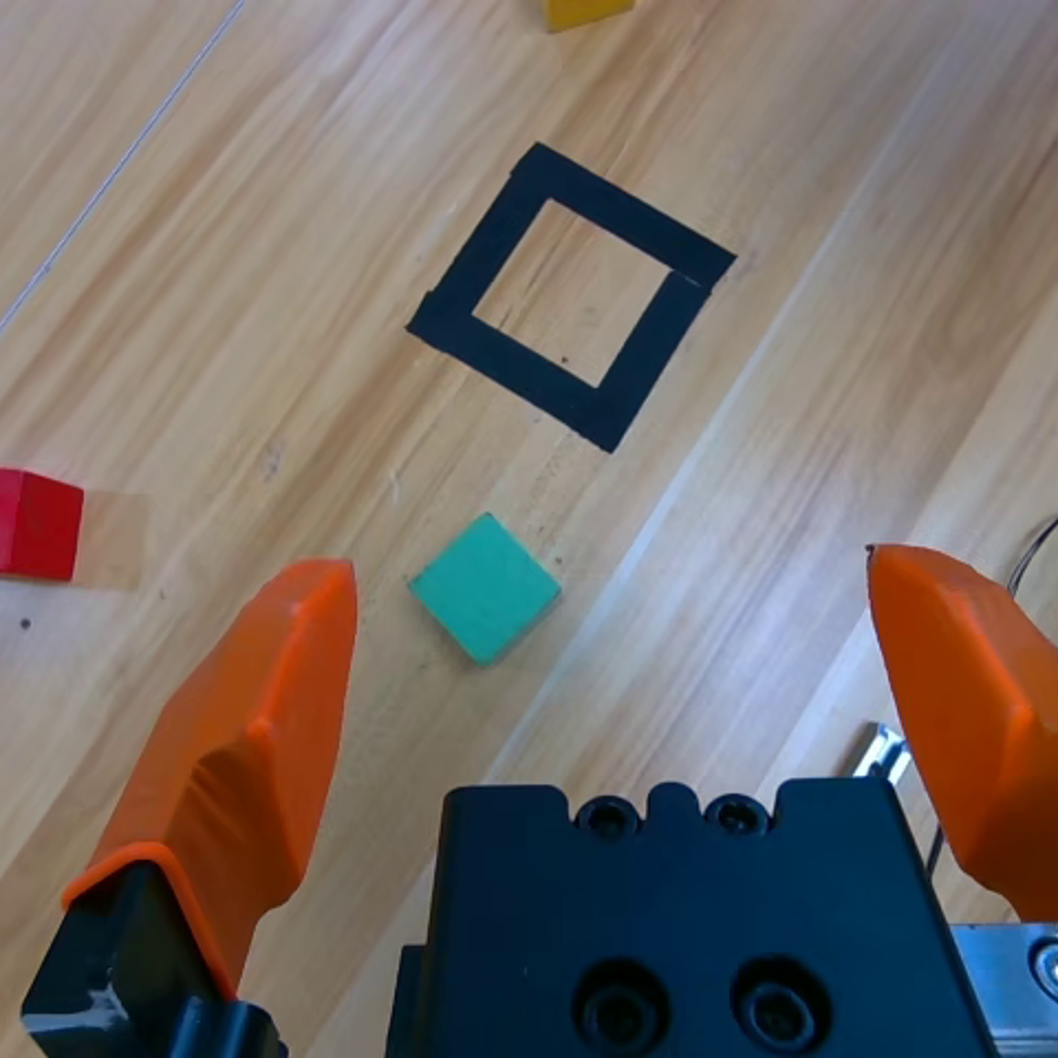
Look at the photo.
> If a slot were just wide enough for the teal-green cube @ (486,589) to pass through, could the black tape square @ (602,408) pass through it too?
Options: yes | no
no
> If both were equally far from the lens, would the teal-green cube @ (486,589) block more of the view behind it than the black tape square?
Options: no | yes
no
